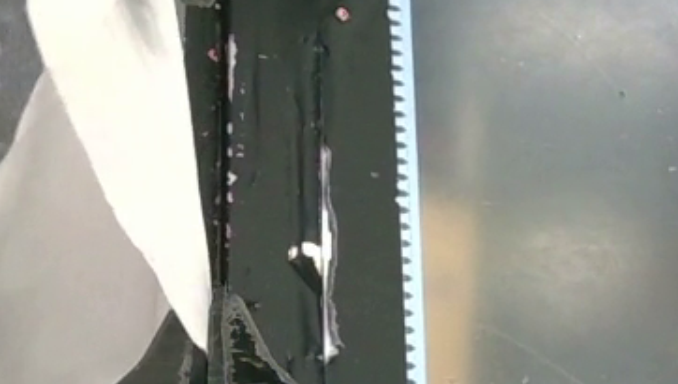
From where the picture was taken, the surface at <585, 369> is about 55.4 centimeters away.
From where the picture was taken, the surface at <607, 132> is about 61.4 centimeters away.
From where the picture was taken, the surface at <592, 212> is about 59.0 centimeters away.
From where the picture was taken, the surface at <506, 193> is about 56.8 centimeters away.
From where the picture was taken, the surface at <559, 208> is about 58.0 centimeters away.
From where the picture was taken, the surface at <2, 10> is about 46.6 centimeters away.
